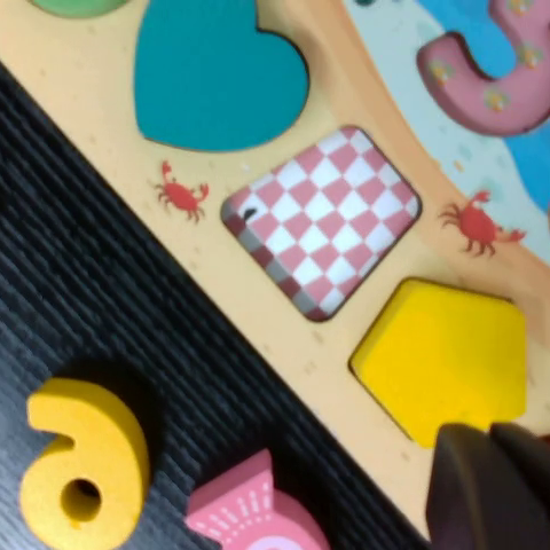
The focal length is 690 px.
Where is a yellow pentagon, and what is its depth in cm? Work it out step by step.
Position in the image: (444, 355)
Edges: (378, 316), (522, 412)
Size in pixels = √((522 - 378)² + (412 - 316)²) = 173 px
True size ≈ 3.5 cm
Depth = focal length × true size / size in pixels = 690 × 3.5 / 173 = 14.0 cm
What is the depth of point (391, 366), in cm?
14.6
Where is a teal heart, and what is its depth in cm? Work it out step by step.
Position in the image: (214, 76)
Edges: (134, 75), (307, 75)
Size in pixels = 307 - 134 = 173 px
True size ≈ 3.4 cm
Depth = focal length × true size / size in pixels = 690 × 3.4 / 173 = 13.6 cm
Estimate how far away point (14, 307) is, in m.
0.160
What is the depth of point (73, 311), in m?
0.159
